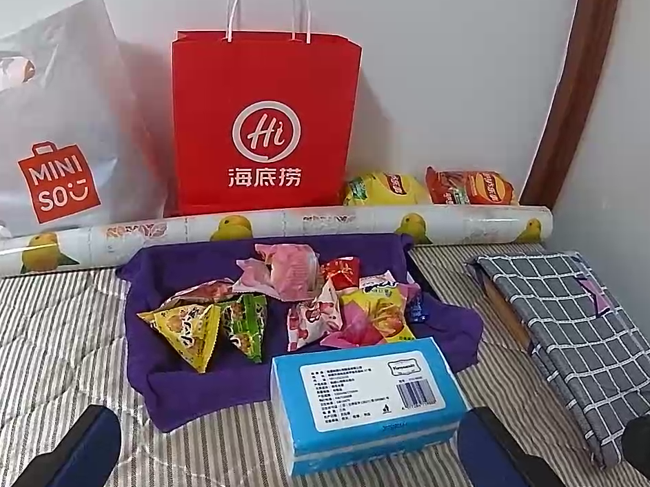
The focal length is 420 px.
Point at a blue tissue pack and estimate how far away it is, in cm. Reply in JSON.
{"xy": [362, 402], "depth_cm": 32.8}
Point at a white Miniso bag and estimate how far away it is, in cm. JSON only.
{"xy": [49, 144], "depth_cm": 41.2}
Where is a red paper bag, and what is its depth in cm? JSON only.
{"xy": [266, 123], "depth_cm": 49.0}
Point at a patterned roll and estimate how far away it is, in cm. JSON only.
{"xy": [269, 230], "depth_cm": 52.8}
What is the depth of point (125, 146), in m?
0.456
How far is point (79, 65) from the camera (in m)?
0.360
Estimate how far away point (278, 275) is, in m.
0.467
